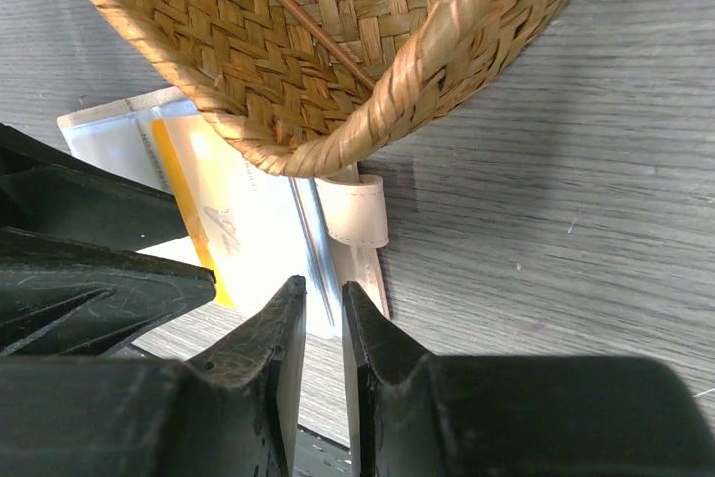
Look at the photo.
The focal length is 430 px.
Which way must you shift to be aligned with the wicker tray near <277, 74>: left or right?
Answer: left
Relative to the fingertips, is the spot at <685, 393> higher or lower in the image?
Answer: lower
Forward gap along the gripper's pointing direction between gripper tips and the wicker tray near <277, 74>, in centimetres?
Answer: 1.6
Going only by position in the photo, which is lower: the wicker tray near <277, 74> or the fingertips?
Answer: the fingertips
